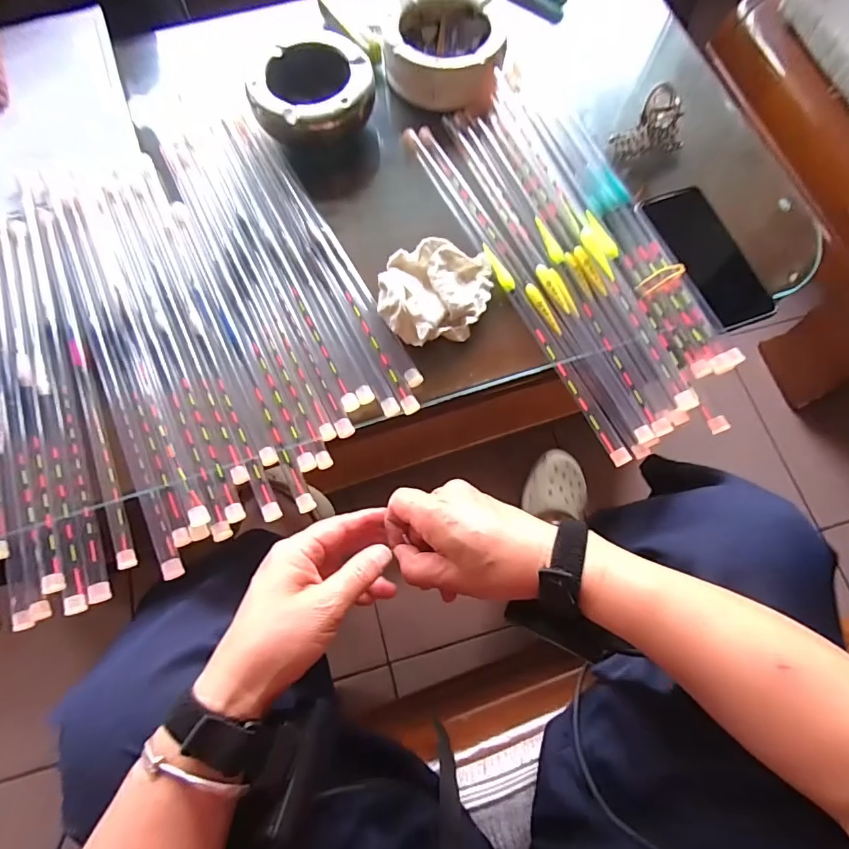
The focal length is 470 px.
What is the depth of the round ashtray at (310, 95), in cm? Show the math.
Edge pixels: (245, 87), (375, 87)
Physical size ≈ 14.3 cm
Size in pixels = 375 − 245 = 130 px
Distance = focal length × physical size / size in pixels = 470 × 14.3 / 130 = 51.7 cm
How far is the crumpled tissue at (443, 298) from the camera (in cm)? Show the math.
Edge pixels: (378, 286), (494, 286)
Physical size ≈ 11.3 cm
Size in pixels = 494 − 378 = 116 px
Distance = focal length × physical size / size in pixels = 470 × 11.3 / 116 = 45.8 cm
